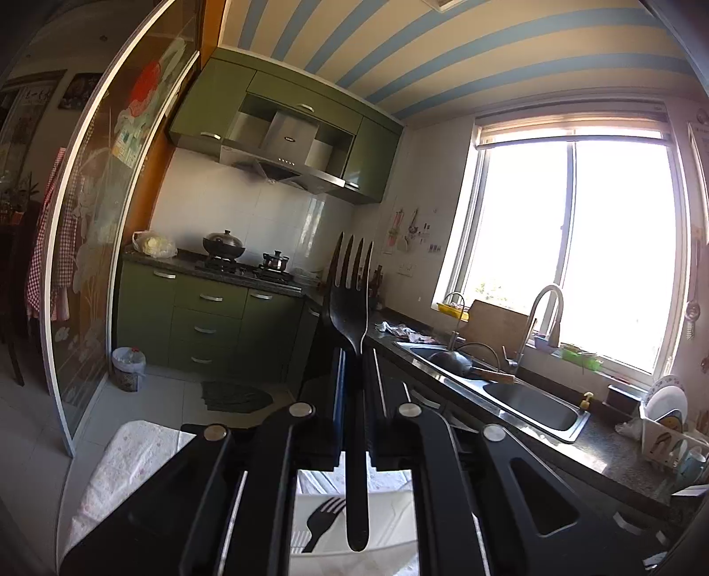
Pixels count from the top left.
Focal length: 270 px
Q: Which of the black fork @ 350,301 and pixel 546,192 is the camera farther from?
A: It's pixel 546,192.
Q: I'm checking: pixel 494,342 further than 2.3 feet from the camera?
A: Yes.
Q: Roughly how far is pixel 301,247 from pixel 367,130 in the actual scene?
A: That's roughly 3.8 feet.
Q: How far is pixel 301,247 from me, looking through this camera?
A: Depth: 7.7 feet.
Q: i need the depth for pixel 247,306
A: That's 5.5 feet.
